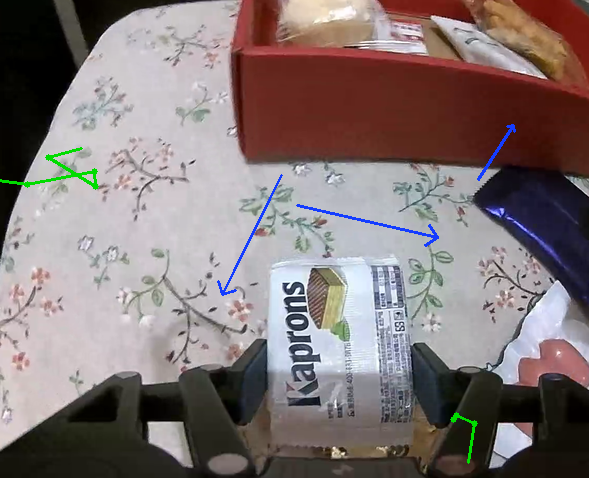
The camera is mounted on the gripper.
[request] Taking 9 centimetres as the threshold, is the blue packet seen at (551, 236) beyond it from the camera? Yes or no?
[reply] yes
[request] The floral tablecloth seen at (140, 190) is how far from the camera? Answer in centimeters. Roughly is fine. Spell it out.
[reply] twenty centimetres
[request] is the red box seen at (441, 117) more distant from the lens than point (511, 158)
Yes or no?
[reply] no
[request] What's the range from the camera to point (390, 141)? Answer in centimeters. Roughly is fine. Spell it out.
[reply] nineteen centimetres
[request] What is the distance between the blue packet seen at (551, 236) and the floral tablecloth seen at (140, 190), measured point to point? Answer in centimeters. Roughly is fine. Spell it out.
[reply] twenty-three centimetres
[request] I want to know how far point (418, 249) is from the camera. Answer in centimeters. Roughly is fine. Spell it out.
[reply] nineteen centimetres
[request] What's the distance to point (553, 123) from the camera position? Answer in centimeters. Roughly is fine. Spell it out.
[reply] seventeen centimetres
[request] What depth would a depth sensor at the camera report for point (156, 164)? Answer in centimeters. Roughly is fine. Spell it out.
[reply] twenty-one centimetres
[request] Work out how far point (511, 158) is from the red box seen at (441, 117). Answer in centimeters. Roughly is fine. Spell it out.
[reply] seven centimetres
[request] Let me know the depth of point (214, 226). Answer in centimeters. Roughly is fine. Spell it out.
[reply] nineteen centimetres
